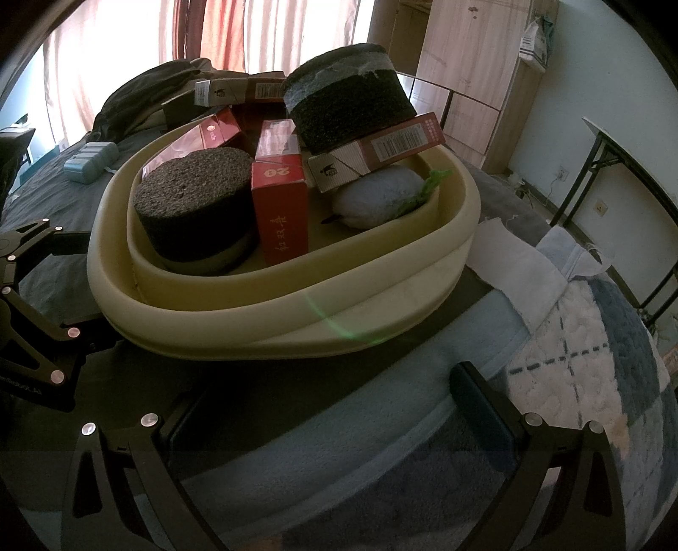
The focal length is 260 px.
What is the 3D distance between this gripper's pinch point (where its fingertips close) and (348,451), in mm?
53

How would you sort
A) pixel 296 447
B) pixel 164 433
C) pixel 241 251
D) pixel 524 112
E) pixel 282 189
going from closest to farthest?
pixel 164 433 → pixel 296 447 → pixel 282 189 → pixel 241 251 → pixel 524 112

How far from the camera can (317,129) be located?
0.117 meters

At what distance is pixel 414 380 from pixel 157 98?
47.3 centimetres

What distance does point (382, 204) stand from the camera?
0.124 metres

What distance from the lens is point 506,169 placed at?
1.543 meters

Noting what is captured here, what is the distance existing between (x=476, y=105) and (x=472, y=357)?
1.754 meters

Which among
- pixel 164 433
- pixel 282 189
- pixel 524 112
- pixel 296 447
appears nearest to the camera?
pixel 164 433

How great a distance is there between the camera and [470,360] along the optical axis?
10.4cm

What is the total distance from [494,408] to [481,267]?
0.096 metres

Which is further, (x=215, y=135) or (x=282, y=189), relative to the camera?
(x=215, y=135)

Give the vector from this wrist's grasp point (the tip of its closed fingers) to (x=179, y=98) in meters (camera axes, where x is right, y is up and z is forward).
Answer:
(-0.210, 0.279, 0.091)

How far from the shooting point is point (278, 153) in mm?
115

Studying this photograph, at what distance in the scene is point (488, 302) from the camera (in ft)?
0.413

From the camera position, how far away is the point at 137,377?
3.64 inches

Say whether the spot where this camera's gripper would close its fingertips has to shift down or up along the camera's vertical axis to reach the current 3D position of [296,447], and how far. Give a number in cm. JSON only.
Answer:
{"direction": "down", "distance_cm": 2.1}

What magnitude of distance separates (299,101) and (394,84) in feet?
0.165

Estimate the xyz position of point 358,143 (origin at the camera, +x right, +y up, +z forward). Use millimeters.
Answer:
(8, 72, 117)

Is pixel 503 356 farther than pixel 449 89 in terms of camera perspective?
No

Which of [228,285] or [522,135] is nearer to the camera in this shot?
[228,285]

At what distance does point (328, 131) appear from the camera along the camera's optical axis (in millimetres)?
116

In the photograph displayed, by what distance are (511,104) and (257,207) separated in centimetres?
176.9

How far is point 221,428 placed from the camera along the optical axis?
86 millimetres

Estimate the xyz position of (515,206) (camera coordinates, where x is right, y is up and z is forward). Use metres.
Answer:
(0.164, 0.077, 0.199)

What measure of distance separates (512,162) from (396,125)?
2046 millimetres

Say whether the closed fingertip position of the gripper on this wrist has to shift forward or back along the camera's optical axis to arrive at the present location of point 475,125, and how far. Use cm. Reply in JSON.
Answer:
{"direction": "forward", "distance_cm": 112.8}

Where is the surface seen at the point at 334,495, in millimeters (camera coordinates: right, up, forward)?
(-3, -72, 71)
